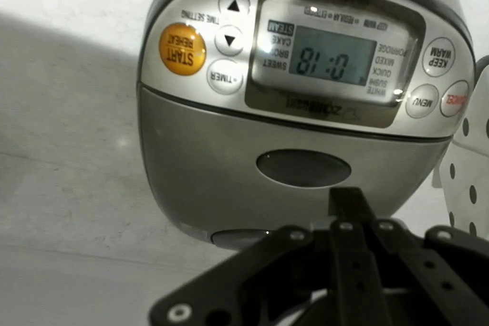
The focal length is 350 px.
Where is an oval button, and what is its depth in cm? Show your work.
Position in the image: (304, 168)
Opposite edges: (256, 165), (351, 172)
Size in the image = sqrt((351 - 256)**2 + (172 - 165)**2) = 95 px
True size ~ 6.1 cm
Depth = focal length * true size / size in the image = 350 * 6.1 / 95 = 22.5 cm
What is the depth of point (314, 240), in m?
0.12
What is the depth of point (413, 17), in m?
0.18
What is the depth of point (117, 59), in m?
0.40
